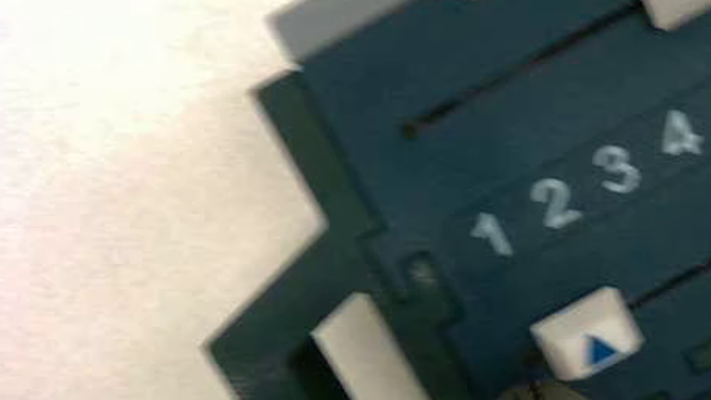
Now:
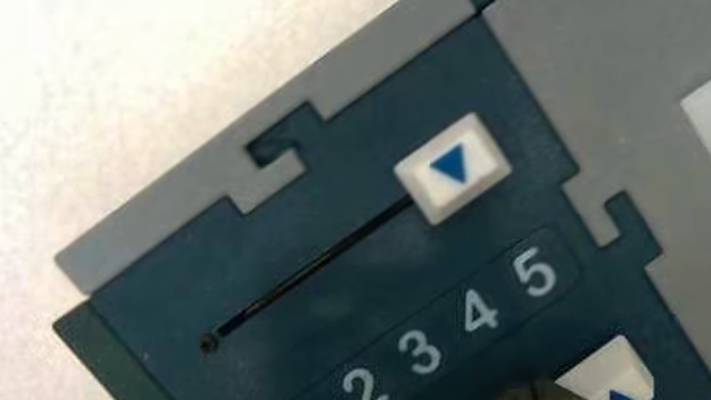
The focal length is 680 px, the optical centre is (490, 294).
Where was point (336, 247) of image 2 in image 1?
[552, 48]
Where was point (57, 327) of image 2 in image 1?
[259, 96]
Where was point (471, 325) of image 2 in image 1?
[669, 148]
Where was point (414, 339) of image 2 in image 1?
[611, 155]
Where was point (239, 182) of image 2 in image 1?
out of view
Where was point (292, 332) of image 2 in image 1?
[494, 130]
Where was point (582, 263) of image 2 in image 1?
out of view
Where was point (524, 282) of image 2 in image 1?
out of view
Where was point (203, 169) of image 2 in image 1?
out of view
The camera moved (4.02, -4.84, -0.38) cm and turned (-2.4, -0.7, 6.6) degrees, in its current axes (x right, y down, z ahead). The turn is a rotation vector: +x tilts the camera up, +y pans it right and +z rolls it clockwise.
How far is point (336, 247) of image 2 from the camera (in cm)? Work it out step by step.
Same point in image 1: (552, 48)
Lens distortion: small
Without the rotation = (552, 48) rotated by (2.4, 0.7, -6.6) degrees = (531, 9)
Disparity in y = 9 - 247 = -238 px
Pixels from centre = 9 - 294 = -285 px
Depth = (focal length * move down - pixels from centre * move ahead) / disparity = (680 * (-4.84) - (-285) * (-0.38)) / (-238) = (-3291.2 - 108.3) / (-238) = -3399.5 / (-238) = 14.3 cm
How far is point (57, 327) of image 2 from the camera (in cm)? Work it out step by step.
Same point in image 1: (259, 96)
Lens distortion: small
Without the rotation = (259, 96) rotated by (2.4, 0.7, -6.6) degrees = (242, 93)
Disparity in y = 93 - 327 = -234 px
Pixels from centre = 93 - 294 = -201 px
Depth = (focal length * move down - pixels from centre * move ahead) / disparity = (680 * (-4.84) - (-201) * (-0.38)) / (-234) = (-3291.2 - 76.38) / (-234) = -3367.58 / (-234) = 14.4 cm
